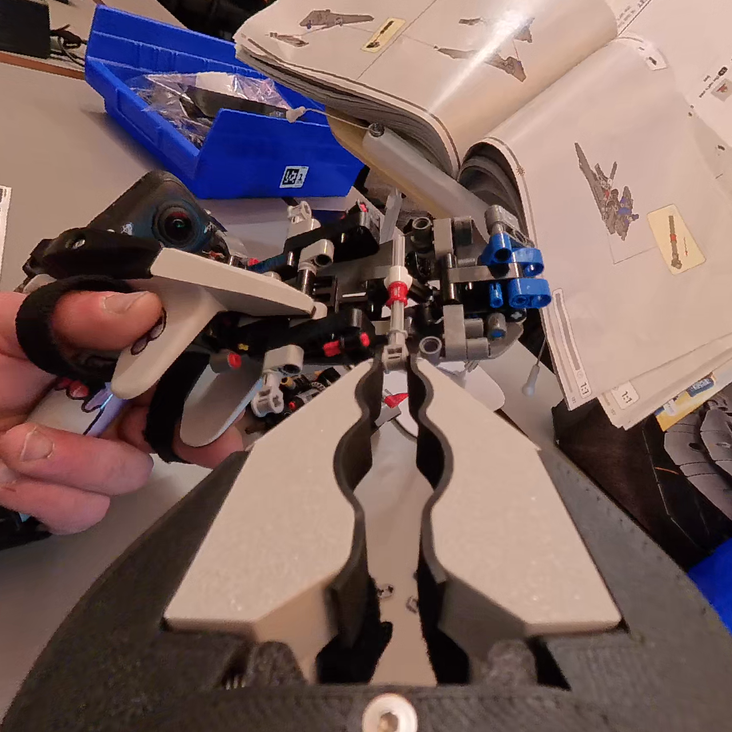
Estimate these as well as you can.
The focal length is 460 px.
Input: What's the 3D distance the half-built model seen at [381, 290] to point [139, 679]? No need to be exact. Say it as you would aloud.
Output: Fourteen centimetres.
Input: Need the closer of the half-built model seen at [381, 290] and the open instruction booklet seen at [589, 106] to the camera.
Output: The half-built model.
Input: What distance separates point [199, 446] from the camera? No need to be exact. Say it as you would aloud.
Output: Nineteen centimetres.
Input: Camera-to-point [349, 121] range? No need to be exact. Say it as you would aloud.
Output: Forty centimetres.
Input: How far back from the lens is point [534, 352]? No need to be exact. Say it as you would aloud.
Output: Sixty-nine centimetres.
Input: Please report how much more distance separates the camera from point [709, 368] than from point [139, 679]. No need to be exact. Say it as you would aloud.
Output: Twenty-seven centimetres.
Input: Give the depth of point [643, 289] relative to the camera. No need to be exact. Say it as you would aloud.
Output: Thirty-three centimetres.
